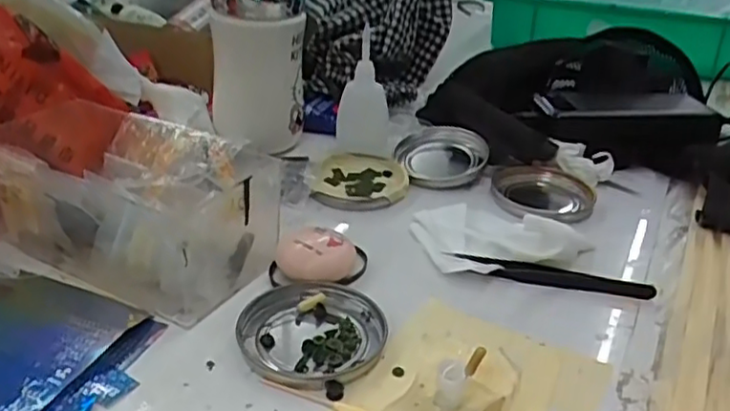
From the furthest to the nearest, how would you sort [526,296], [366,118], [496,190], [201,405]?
[366,118] → [496,190] → [526,296] → [201,405]

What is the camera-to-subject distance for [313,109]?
2.031 ft

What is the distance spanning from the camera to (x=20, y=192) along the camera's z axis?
39.2 centimetres

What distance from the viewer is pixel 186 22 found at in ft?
2.051

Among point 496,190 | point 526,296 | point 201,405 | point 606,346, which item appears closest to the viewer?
point 201,405

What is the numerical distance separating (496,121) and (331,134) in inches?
5.82

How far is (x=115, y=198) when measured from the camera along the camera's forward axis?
13.77 inches

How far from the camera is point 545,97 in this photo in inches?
24.01

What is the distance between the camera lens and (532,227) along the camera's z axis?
433 millimetres

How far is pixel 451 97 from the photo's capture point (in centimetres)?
59.9

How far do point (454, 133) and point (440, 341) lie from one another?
0.966 feet

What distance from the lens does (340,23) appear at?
64.0 cm

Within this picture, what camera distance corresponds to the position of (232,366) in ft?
1.114

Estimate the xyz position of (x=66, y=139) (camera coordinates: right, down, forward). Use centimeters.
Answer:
(-20.8, -4.6, 46.0)

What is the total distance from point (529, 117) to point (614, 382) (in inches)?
12.03

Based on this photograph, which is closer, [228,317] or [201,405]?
[201,405]

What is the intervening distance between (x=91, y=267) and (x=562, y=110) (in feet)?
1.322

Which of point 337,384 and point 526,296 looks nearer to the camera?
point 337,384

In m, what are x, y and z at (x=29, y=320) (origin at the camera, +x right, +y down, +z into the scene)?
(-0.185, 0.063, 0.363)

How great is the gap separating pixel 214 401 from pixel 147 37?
426 millimetres

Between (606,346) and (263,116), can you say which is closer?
(606,346)

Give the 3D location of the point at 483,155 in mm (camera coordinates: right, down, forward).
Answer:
(101, -43, 562)

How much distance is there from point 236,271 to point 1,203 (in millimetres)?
157
